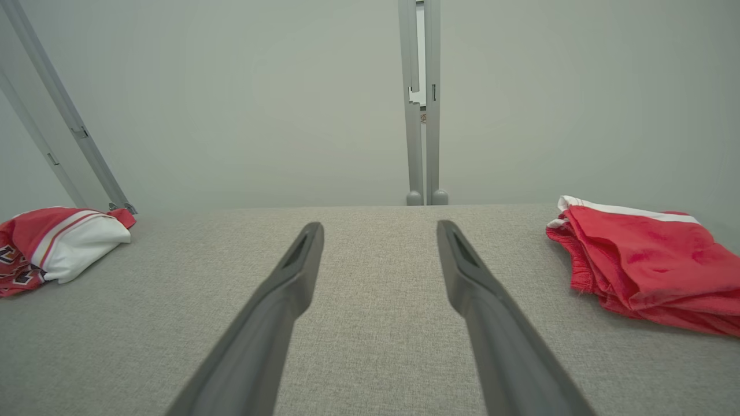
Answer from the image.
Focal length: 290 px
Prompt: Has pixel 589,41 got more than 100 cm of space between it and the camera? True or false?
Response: false

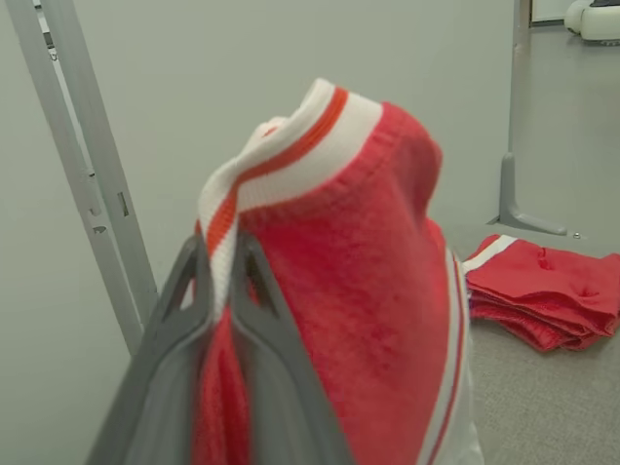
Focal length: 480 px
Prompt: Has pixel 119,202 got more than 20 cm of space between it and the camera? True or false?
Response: true

